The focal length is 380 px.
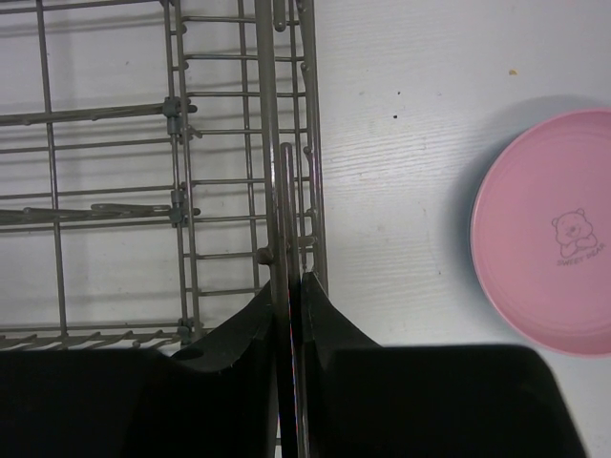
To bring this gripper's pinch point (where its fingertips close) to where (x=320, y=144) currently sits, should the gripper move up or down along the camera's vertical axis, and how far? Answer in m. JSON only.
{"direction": "up", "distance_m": 0.095}

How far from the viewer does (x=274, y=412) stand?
11.2 centimetres

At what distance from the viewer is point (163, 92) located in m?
0.33

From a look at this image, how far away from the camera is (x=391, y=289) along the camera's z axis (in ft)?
1.10

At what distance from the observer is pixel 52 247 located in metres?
0.35

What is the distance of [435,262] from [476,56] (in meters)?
0.18

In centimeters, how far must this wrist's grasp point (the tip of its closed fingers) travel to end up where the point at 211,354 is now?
7.7

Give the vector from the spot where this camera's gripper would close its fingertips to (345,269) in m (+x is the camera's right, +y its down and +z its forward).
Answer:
(0.039, 0.014, 0.187)

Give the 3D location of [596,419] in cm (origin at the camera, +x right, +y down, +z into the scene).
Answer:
(25.8, 16.8, 33.4)

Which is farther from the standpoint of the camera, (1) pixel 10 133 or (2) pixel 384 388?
(1) pixel 10 133

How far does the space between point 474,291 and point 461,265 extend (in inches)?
1.01

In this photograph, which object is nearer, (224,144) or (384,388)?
(384,388)

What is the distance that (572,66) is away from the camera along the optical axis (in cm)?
32.0

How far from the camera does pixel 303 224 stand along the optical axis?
1.073 feet

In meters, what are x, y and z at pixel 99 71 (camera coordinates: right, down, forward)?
(-0.184, -0.143, 0.332)

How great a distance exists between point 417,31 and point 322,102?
0.10 meters

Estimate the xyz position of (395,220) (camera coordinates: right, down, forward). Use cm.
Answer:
(7.8, -1.0, 33.2)

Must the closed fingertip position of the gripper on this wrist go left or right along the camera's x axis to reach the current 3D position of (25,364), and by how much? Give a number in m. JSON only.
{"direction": "left", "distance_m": 0.020}

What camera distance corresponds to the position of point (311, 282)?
5.05 inches

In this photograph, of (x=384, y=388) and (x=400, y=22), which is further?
(x=400, y=22)

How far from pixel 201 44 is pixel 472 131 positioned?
246mm

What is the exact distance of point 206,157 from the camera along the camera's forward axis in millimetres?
331

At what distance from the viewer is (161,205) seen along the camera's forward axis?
33.3 cm

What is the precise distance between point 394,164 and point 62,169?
11.79 inches

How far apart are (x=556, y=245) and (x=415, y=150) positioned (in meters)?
0.14
